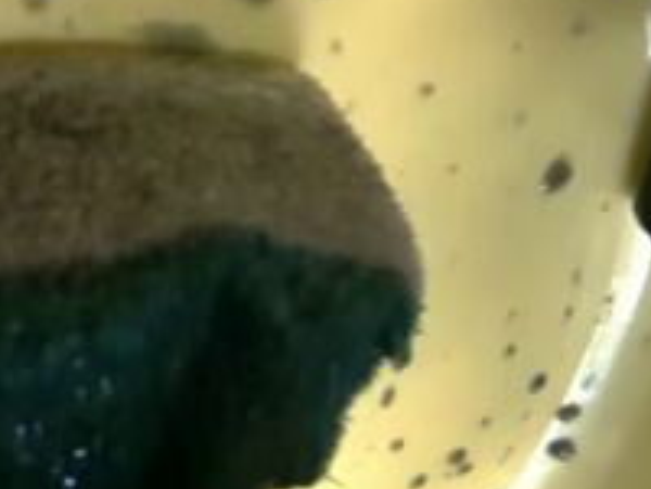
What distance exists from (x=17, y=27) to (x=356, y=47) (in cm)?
2.9

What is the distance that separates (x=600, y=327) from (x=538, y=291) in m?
0.012

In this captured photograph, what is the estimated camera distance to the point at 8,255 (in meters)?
0.060

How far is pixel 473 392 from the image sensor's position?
0.123 meters

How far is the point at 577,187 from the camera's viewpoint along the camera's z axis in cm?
11.2

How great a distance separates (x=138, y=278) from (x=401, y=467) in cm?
6.8

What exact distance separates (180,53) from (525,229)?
44 mm

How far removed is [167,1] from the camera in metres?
0.080

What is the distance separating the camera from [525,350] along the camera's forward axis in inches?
4.84

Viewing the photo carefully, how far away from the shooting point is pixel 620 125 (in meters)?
0.110

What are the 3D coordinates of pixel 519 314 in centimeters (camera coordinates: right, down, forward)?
(1.9, 0.7, 11.9)

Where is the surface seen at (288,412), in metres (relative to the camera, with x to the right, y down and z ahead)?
(-0.003, 0.011, 0.071)

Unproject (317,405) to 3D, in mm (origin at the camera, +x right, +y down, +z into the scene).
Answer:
(-1, 11, 72)

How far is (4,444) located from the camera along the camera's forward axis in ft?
0.202

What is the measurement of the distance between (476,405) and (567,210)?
2.5cm

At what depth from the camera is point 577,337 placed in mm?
126

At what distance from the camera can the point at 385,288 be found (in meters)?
0.073
